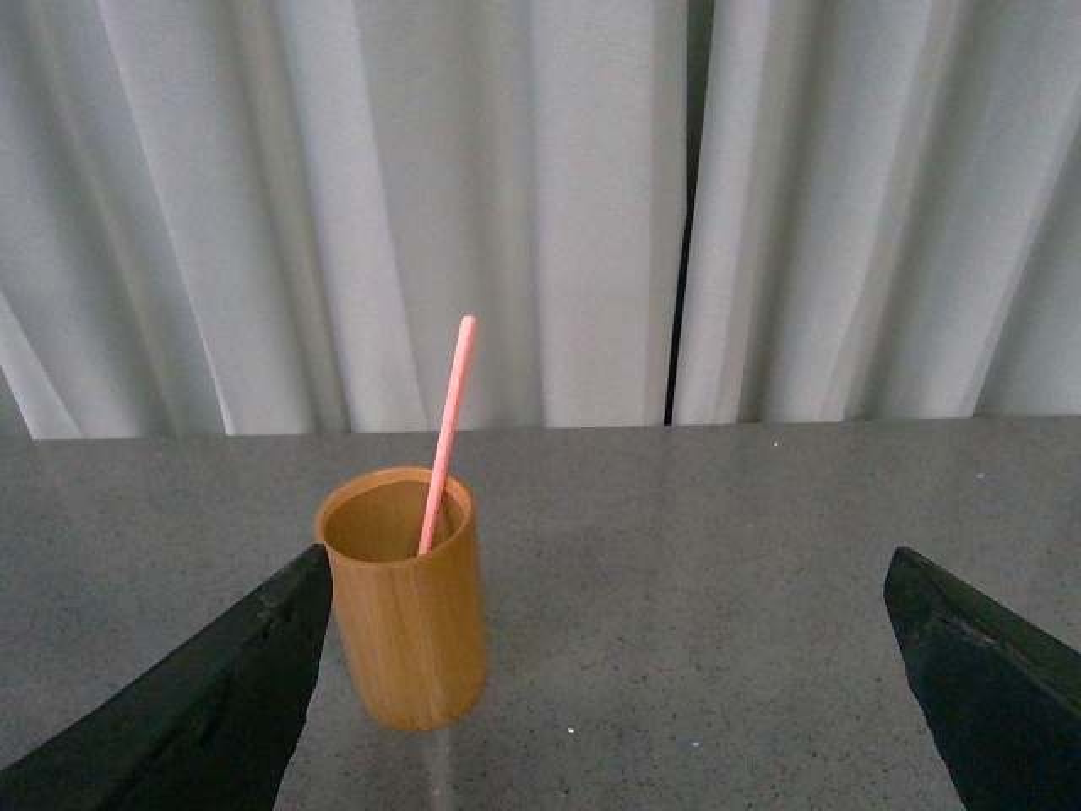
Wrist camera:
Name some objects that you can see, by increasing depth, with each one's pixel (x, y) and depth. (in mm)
- orange cup: [411, 625], 329 mm
- pink straw: [467, 338], 358 mm
- white curtain: [228, 217], 545 mm

